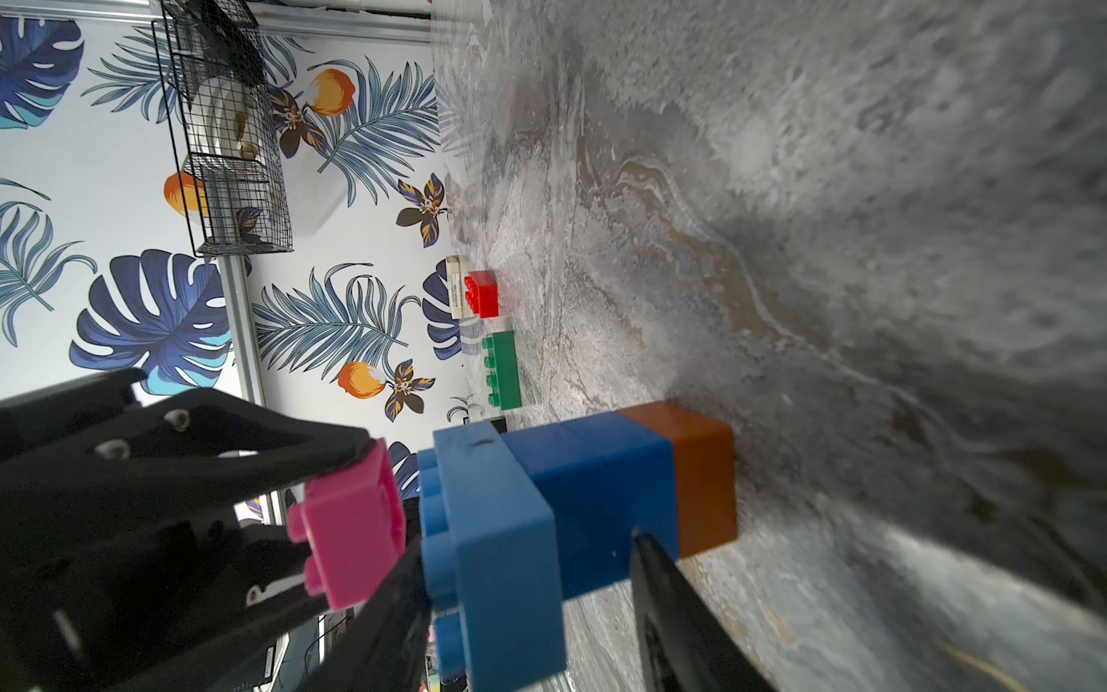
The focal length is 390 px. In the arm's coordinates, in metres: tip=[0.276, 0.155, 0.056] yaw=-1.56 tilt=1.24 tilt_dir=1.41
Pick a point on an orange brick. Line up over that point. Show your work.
Orange brick: pixel (701, 438)
Where the gripper would land: (721, 506)
Gap right in the picture ≈ 0.002 m
Gap up in the picture ≈ 0.025 m
Picture right, in the arm's axes = (cos(yaw), sin(yaw)) = (cos(-1.56), sin(-1.56)) = (0.011, -1.000)
Picture up, in the arm's axes = (-sin(yaw), cos(yaw)) = (1.000, 0.011)
Move = gap right × picture right + gap up × picture up = 0.002 × (0.011, -1.000) + 0.025 × (1.000, 0.011) = (0.025, -0.002) m
New position = tip + move = (0.276, 0.155) + (0.025, -0.002) = (0.301, 0.153) m
Length of the move = √(0.025² + (-0.002)²) = 0.025 m
Lined up already (within 0.02 m)? 0.025 ≥ 0.02, so no
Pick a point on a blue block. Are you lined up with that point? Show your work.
Blue block: pixel (490, 556)
Where the gripper would land: (721, 506)
Gap right in the picture ≈ 0.019 m, ignoring height (the point only appears left of the landing spot because of the viewpoint)
Gap up in the picture ≈ 0.024 m, ignoring height (the point only appears below the landing spot because of the viewpoint)
Picture right, in the arm's axes = (cos(yaw), sin(yaw)) = (cos(-1.56), sin(-1.56)) = (0.011, -1.000)
Picture up, in the arm's axes = (-sin(yaw), cos(yaw)) = (1.000, 0.011)
Move = gap right × picture right + gap up × picture up = 0.019 × (0.011, -1.000) + 0.024 × (1.000, 0.011) = (0.024, -0.019) m
New position = tip + move = (0.276, 0.155) + (0.024, -0.019) = (0.300, 0.136) m
Length of the move = √(0.024² + (-0.019)²) = 0.031 m
Lined up (within 0.02 m)? 0.031 ≥ 0.02, so no
